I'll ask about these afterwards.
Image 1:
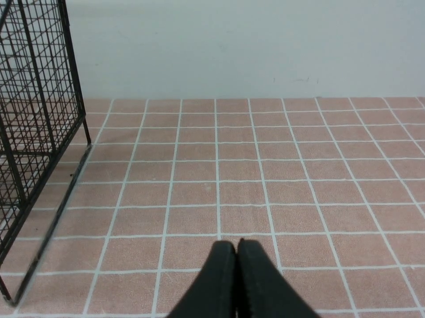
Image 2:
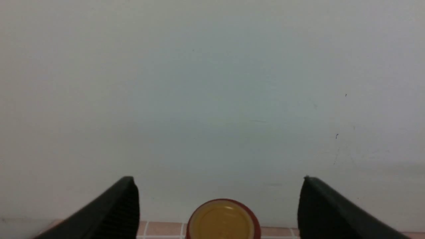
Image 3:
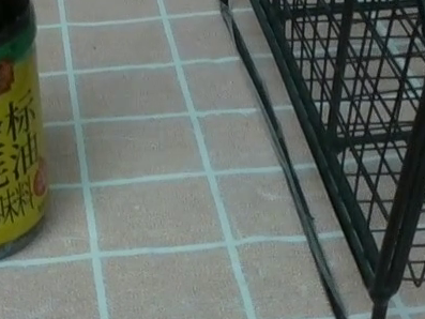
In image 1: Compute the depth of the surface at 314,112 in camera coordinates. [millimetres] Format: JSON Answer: {"estimate_mm": 579}
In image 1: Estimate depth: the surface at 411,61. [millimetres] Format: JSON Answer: {"estimate_mm": 584}
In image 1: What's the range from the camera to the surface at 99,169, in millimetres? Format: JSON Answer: {"estimate_mm": 461}
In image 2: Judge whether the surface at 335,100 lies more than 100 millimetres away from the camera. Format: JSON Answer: {"estimate": true}
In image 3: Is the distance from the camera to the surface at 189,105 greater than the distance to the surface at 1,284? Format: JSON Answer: {"estimate": true}
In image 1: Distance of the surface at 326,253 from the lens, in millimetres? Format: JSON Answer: {"estimate_mm": 356}
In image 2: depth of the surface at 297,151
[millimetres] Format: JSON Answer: {"estimate_mm": 312}
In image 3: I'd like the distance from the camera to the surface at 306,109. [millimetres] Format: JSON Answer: {"estimate_mm": 357}
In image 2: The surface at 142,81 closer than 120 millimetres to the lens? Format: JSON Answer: {"estimate": false}
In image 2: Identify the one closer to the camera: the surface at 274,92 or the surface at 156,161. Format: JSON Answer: {"estimate": "surface at 274,92"}
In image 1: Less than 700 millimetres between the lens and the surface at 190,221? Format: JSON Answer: {"estimate": true}
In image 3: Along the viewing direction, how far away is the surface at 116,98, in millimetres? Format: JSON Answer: {"estimate_mm": 410}
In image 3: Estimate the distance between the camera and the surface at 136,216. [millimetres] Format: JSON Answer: {"estimate_mm": 350}
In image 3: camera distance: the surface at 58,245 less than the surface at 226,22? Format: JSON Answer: {"estimate": true}
